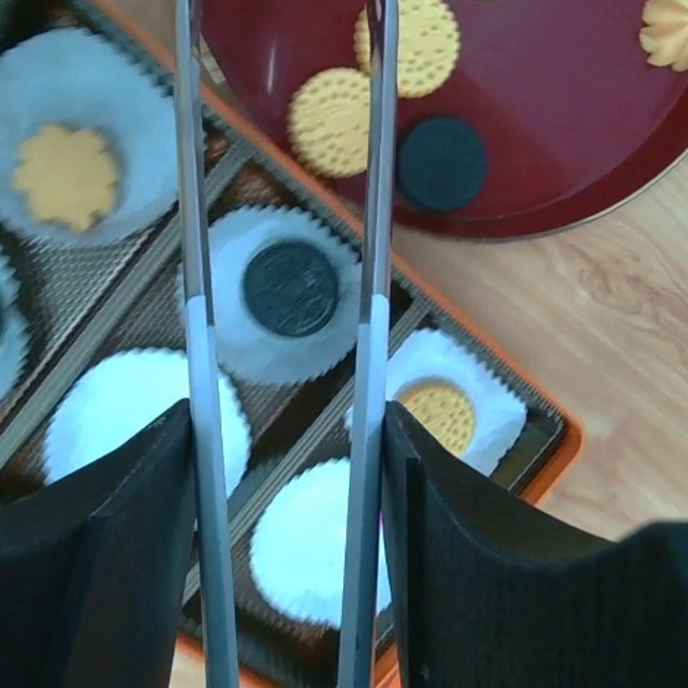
Question: Which side edge of the image is the golden cookie at pixel 68,167 not nearer to than the tan cookie at pixel 327,115, right or left?
Answer: Right

Question: Name the side of the black cookie at pixel 288,276 where the golden cookie at pixel 68,167 is, left or right.
Answer: Left

